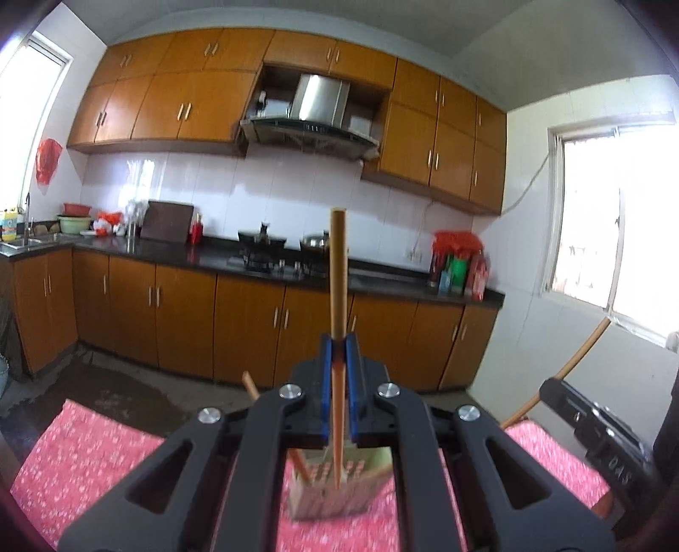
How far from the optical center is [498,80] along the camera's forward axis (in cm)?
126.7

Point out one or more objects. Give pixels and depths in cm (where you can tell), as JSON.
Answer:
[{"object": "window wall", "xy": [610, 264]}, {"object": "wooden chopstick", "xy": [337, 280]}, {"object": "beige perforated utensil holder", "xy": [339, 493], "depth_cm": 25.5}, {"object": "red floral tablecloth", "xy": [84, 450]}]

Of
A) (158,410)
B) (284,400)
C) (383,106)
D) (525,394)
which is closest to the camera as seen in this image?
(284,400)

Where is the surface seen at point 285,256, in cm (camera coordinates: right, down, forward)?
(-34.8, -13.7, 169.6)

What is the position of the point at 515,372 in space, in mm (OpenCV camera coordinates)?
(1240, 667, 1420)

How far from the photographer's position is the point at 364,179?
1873 millimetres

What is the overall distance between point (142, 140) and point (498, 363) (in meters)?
2.982

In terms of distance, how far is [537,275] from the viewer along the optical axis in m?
1.402

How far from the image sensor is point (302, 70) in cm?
133.2

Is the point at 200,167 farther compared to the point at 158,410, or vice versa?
the point at 200,167

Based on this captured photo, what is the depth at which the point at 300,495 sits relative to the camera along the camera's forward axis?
0.240 metres

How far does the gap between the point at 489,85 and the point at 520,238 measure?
1.264 metres

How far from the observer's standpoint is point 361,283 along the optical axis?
5.208ft

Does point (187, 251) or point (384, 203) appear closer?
point (187, 251)

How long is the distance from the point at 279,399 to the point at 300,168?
75.89 inches

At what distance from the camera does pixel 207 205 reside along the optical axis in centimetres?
170.2

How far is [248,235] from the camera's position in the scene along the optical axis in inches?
57.26

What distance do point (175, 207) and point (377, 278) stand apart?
1.584m
